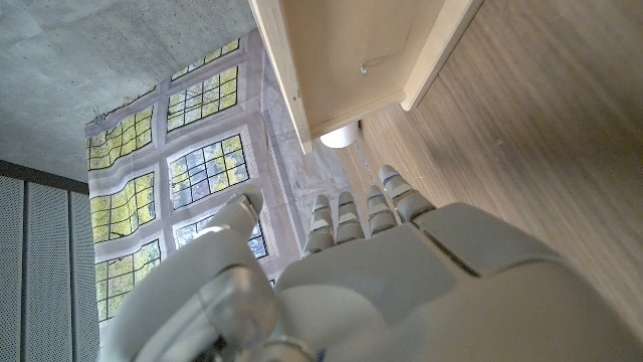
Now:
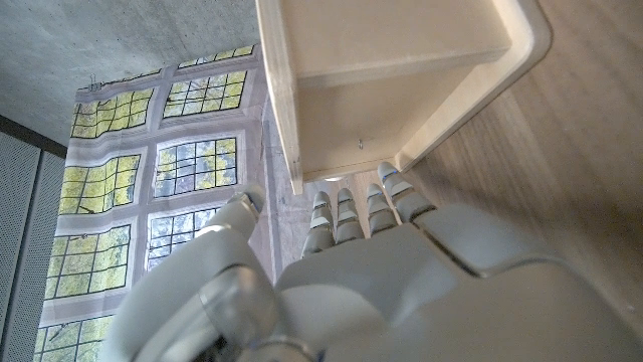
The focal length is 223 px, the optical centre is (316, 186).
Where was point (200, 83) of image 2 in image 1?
[195, 90]
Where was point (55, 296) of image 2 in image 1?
[108, 316]
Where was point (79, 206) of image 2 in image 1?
[110, 232]
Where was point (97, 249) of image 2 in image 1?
[135, 268]
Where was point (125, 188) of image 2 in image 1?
[146, 206]
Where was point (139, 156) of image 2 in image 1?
[152, 173]
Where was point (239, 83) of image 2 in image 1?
[232, 80]
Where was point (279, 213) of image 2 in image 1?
[296, 198]
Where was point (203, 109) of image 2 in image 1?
[203, 114]
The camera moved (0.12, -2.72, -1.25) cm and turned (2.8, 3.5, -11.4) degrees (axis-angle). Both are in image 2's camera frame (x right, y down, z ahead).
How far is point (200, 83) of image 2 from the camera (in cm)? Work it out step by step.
Same point in image 1: (195, 90)
Lens distortion: small, but non-square pixels can throw off triangulation
Depth ≈ 88.6 cm
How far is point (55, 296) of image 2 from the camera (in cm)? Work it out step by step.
Same point in image 1: (108, 316)
Lens distortion: small, but non-square pixels can throw off triangulation
Depth ≈ 64.0 cm
